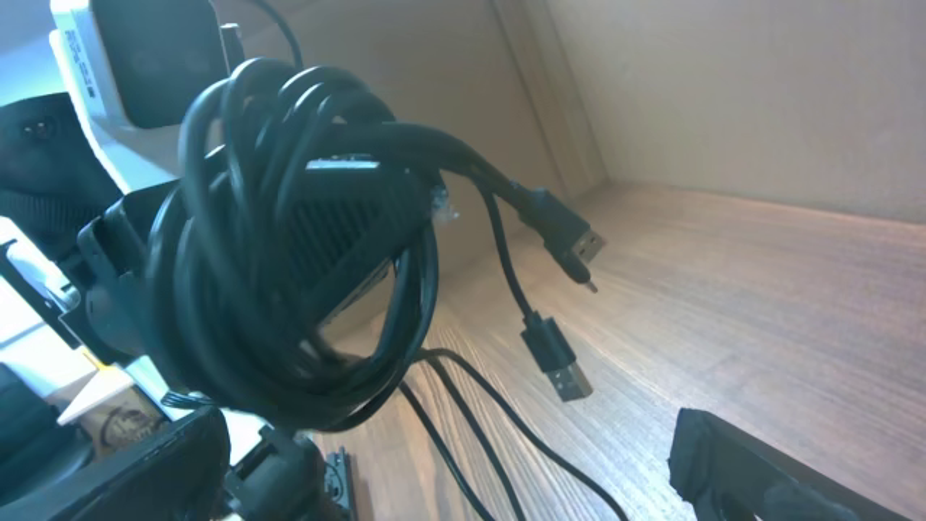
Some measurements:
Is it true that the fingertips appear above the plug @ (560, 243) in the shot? no
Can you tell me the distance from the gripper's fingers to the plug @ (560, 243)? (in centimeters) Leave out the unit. 8
